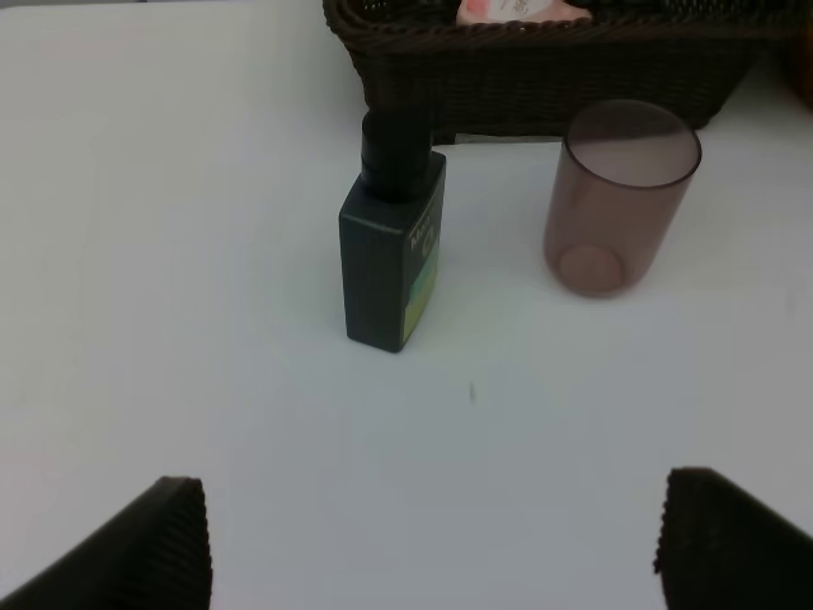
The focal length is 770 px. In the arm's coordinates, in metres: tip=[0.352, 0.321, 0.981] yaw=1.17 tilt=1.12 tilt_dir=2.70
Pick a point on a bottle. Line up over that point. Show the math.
Bottle: at (391, 254)
Spot straight below the gripper: below the image
Gap right in the image: about -0.002 m
Gap up in the image: about 0.190 m
Image right, in the arm's axes = (cos(yaw), sin(yaw)) = (cos(1.17), sin(1.17)) = (0.390, 0.921)
Image up, in the arm's axes = (-sin(yaw), cos(yaw)) = (-0.921, 0.390)
Move = gap right * image right + gap up * image up = -0.002 * (0.390, 0.921) + 0.190 * (-0.921, 0.390) = (-0.176, 0.072) m
Goal = tip + move = (0.352, 0.321) + (-0.176, 0.072) = (0.176, 0.393) m
Distance to move = sqrt((-0.176)^2 + 0.072^2) = 0.190 m
Lined up already (within 0.02 m)? 0.190 >= 0.02, so no
